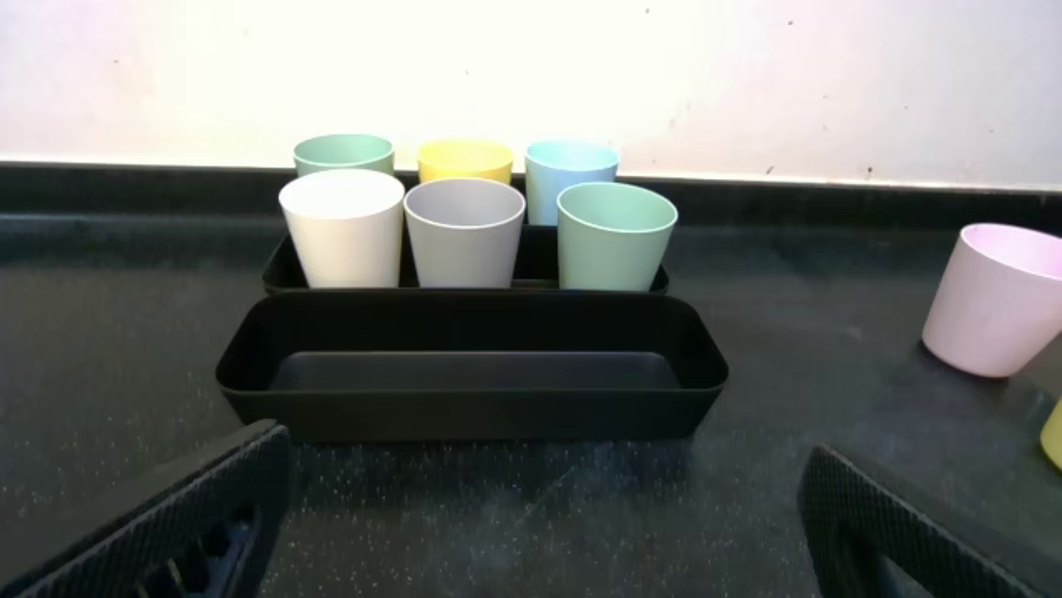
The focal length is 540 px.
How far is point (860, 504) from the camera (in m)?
0.081
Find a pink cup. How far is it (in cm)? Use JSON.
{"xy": [996, 299], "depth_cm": 32.5}
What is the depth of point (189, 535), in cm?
7.0
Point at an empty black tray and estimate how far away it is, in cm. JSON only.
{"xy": [468, 369], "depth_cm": 33.3}
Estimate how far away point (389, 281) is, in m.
0.352
